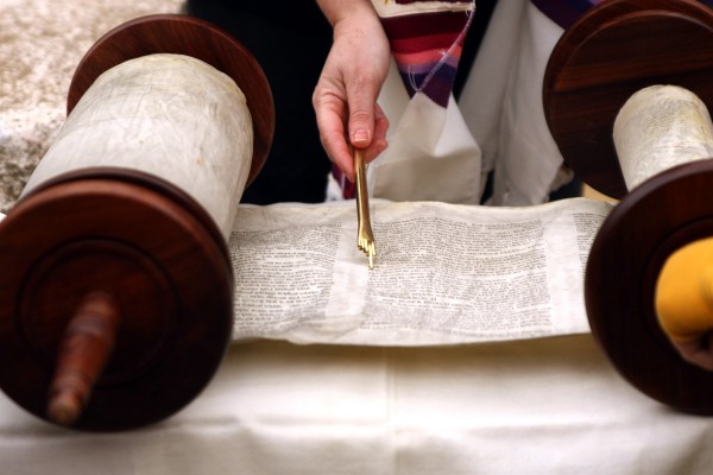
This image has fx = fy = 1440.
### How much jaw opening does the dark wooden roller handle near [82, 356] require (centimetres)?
about 3.5 cm

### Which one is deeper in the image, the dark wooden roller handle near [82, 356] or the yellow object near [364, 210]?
the yellow object

